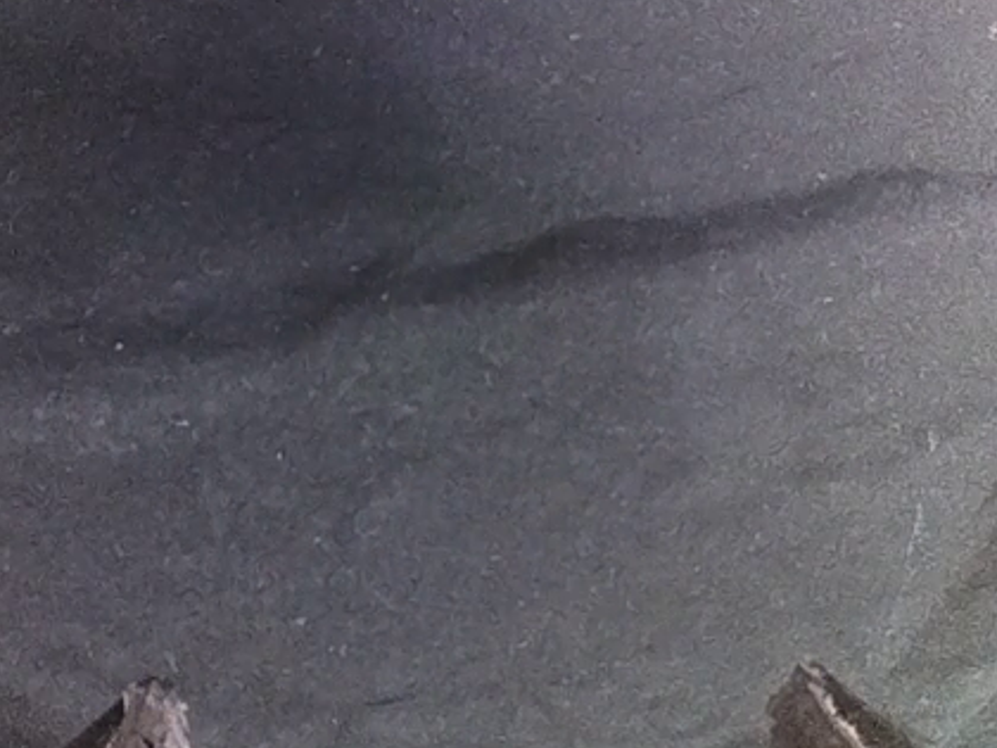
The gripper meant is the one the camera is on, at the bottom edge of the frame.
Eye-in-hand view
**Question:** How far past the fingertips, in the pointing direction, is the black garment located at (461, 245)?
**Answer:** Still 10.9 cm.

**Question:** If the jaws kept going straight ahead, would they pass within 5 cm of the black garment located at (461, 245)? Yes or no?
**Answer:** Yes

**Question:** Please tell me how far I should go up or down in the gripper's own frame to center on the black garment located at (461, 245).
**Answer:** It's 2.2 cm up in the gripper's frame.

